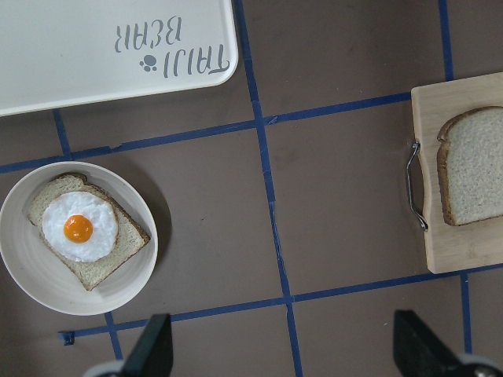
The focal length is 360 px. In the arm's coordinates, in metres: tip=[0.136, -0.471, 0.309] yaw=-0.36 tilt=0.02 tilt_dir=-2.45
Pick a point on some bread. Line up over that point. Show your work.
Bread: pixel (131, 237)
Where the gripper would land: (266, 206)
Error right in the picture ≈ -0.170 m
Error up in the picture ≈ -0.034 m
Picture right, in the arm's axes = (cos(yaw), sin(yaw)) = (cos(-0.36), sin(-0.36)) = (0.936, -0.352)
Picture up, in the arm's axes = (-sin(yaw), cos(yaw)) = (0.352, 0.936)
Move = error right × picture right + error up × picture up = -0.170 × (0.936, -0.352) + (-0.034) × (0.352, 0.936) = (-0.171, 0.028) m
Goal = tip + move = (0.136, -0.471) + (-0.171, 0.028) = (-0.035, -0.443) m
Distance to move = √((-0.171)² + 0.028²) = 0.173 m
Lined up before moving (within 0.02 m)? 0.173 ≥ 0.02, so no
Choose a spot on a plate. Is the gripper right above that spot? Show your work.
Plate: pixel (35, 269)
Where the gripper would land: (266, 206)
Error right in the picture ≈ -0.303 m
Error up in the picture ≈ -0.078 m
Picture right, in the arm's axes = (cos(yaw), sin(yaw)) = (cos(-0.36), sin(-0.36)) = (0.936, -0.352)
Picture up, in the arm's axes = (-sin(yaw), cos(yaw)) = (0.352, 0.936)
Move = error right × picture right + error up × picture up = -0.303 × (0.936, -0.352) + (-0.078) × (0.352, 0.936) = (-0.311, 0.034) m
Goal = tip + move = (0.136, -0.471) + (-0.311, 0.034) = (-0.175, -0.437) m
Distance to move = √((-0.311)² + 0.034²) = 0.313 m
Lined up (within 0.02 m)? 0.313 ≥ 0.02, so no
